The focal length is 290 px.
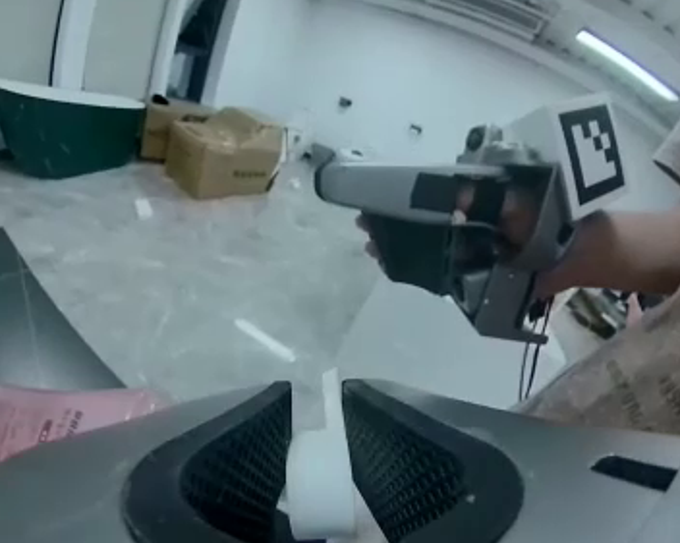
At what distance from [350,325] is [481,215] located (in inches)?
58.54

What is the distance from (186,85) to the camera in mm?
2928

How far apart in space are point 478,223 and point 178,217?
2.00 metres

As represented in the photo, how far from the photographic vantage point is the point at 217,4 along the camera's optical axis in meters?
2.42

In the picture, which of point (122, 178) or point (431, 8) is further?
point (431, 8)

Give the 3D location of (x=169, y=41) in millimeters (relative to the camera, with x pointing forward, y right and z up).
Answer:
(2086, -1674, 2274)

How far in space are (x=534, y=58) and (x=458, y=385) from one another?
12.606ft

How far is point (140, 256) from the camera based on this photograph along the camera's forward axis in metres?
1.34

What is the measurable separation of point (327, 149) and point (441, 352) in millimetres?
3762

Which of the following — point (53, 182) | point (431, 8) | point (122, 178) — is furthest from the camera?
point (431, 8)

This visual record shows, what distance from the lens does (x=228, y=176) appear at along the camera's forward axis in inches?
83.44

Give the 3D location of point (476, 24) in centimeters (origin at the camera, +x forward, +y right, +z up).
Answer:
(266.5, 172.7, 291.0)

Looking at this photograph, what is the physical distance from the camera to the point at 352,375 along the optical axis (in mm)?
1274

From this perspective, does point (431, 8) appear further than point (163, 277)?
Yes

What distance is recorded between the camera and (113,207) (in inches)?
60.02

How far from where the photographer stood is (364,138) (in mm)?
4000

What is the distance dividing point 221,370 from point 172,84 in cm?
345.5

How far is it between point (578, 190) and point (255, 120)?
7.984 ft

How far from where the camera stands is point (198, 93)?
10.007 ft

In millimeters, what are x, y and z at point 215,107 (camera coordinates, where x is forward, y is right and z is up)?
(3090, -1537, 2042)

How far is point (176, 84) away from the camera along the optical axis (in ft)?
9.14

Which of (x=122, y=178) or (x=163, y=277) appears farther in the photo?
(x=122, y=178)

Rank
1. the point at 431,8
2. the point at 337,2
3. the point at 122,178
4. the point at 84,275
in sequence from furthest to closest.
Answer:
1. the point at 337,2
2. the point at 431,8
3. the point at 122,178
4. the point at 84,275
